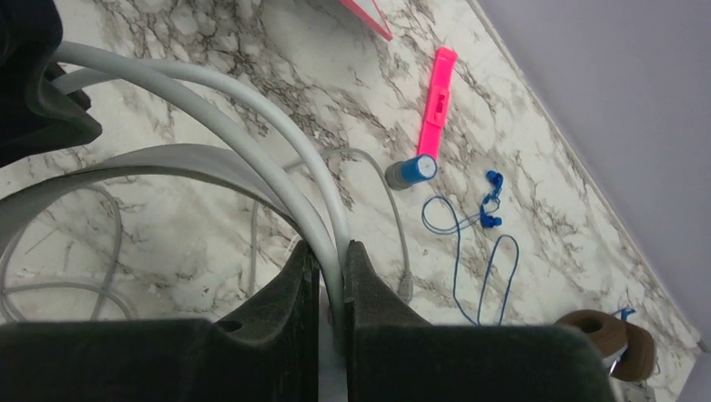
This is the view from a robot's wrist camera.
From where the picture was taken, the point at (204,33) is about 40.1 cm away.
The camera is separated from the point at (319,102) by 44.0 cm.
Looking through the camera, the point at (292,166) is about 41.4 cm away.
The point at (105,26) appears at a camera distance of 36.5 cm.
